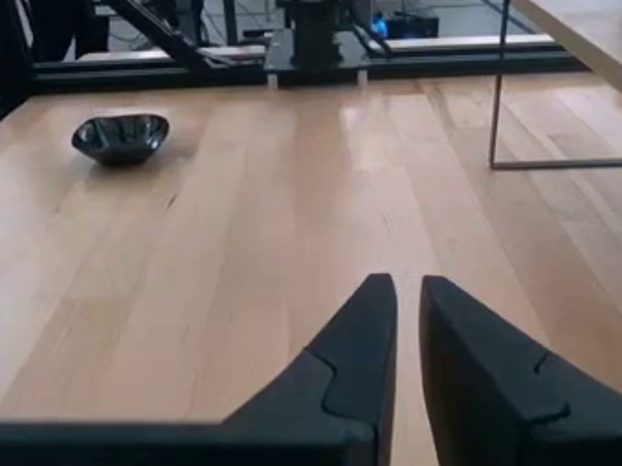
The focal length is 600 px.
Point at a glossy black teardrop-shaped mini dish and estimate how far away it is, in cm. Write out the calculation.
Pixel: (118, 140)
Opposite edges: (72, 140), (164, 140)
Size in the image = 164 − 72 = 92 px
Real size ≈ 8.3 cm
Distance = focal length × real size ÷ size in the image = 600 × 8.3 ÷ 92 = 54.1 cm
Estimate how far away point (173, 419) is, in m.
0.292
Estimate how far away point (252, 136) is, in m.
0.605
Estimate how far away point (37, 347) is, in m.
0.343
